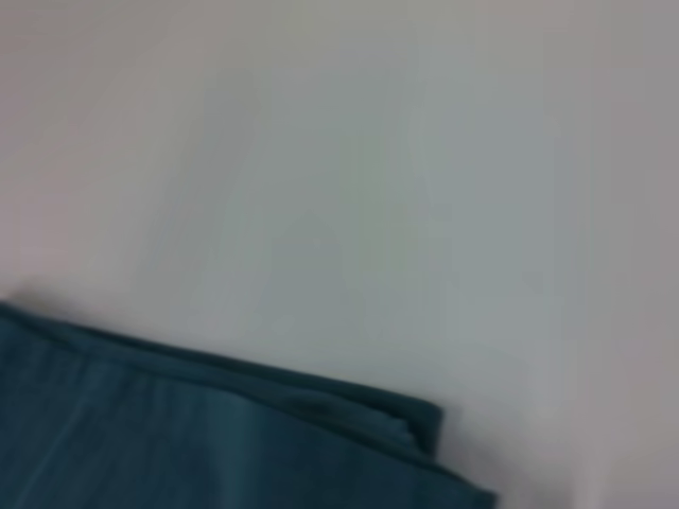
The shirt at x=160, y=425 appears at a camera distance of 274 mm.
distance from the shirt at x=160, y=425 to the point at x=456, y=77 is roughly 212 mm
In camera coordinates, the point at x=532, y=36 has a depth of 317 mm.
